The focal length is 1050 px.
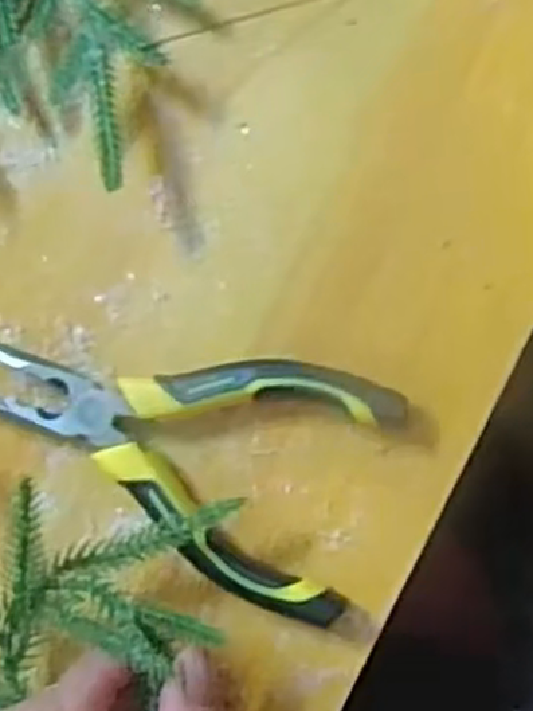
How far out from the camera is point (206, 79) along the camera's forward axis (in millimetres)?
374

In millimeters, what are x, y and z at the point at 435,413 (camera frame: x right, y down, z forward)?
(56, 19, 344)

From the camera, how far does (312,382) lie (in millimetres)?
340

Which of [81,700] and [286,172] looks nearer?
[81,700]

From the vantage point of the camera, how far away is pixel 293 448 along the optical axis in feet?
1.156

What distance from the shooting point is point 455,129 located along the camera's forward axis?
352mm

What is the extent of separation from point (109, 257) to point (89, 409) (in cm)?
5.6

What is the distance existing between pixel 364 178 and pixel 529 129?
0.187ft

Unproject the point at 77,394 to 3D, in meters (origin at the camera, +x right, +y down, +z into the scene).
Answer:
(-0.064, 0.013, 0.360)

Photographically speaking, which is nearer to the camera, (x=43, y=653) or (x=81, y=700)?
(x=81, y=700)

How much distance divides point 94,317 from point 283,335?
6.9 centimetres

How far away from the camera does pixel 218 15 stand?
14.78 inches

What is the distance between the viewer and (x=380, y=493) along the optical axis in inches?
13.69

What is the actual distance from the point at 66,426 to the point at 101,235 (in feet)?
0.225

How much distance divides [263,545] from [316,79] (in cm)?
16.0

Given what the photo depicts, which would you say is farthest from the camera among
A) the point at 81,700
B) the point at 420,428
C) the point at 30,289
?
the point at 30,289

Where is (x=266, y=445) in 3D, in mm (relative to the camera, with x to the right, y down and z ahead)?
(0, 30, 353)

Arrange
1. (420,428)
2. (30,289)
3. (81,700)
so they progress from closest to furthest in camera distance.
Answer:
(81,700) → (420,428) → (30,289)

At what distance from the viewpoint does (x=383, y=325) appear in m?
0.348

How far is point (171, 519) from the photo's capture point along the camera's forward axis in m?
0.344

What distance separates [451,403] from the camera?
1.127 feet

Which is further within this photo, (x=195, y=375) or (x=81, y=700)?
(x=195, y=375)
